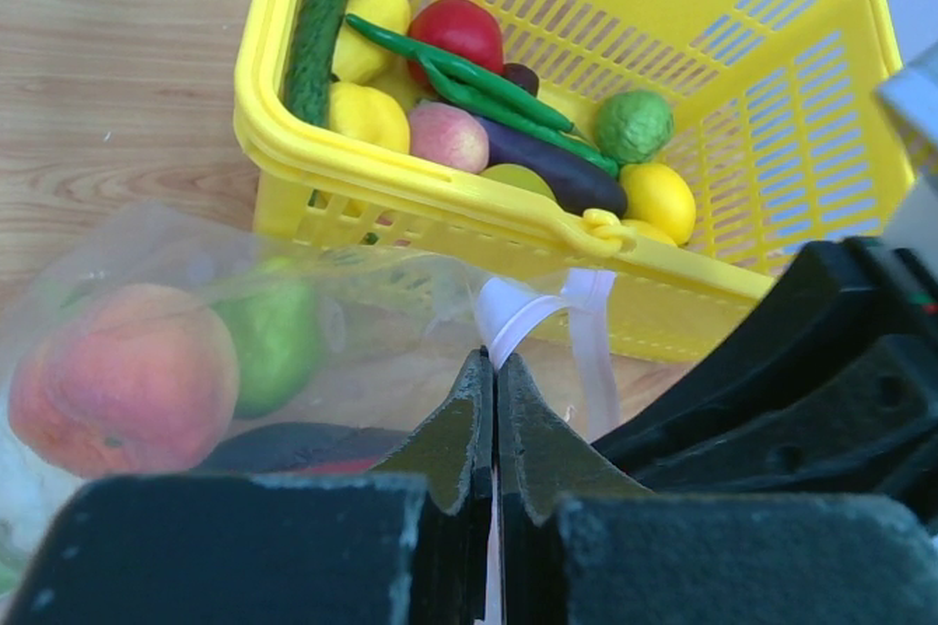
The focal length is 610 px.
After releasing the food at (633,121), which way in the camera image should the wrist move to get to the red tomato at (452,23), left or right?
left
If the food at (633,121) were pushed sideways toward the image's middle, would it go left or right?
left
